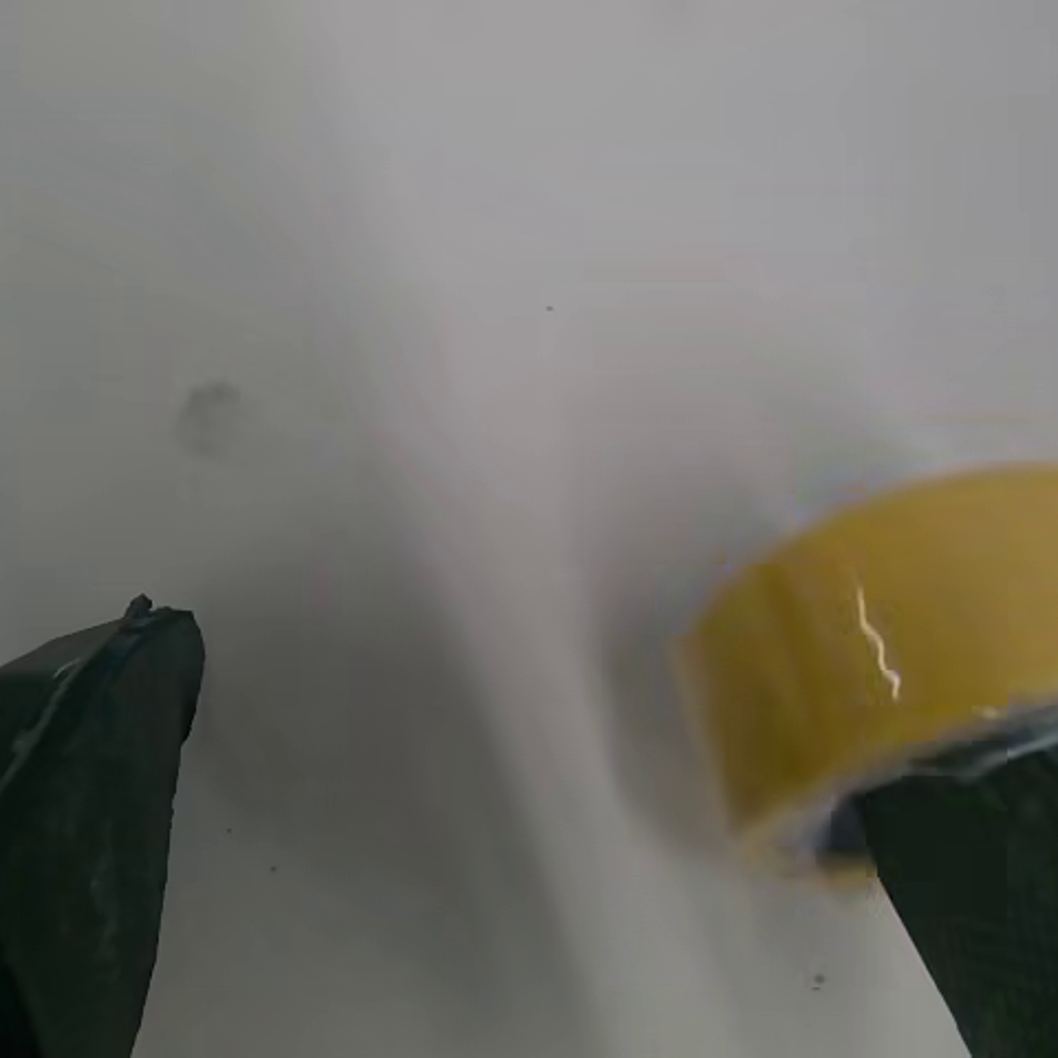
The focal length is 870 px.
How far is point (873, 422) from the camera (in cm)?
10.0
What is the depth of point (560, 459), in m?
0.101
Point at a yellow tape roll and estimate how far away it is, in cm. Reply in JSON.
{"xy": [959, 605], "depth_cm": 6.5}
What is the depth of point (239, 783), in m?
0.092
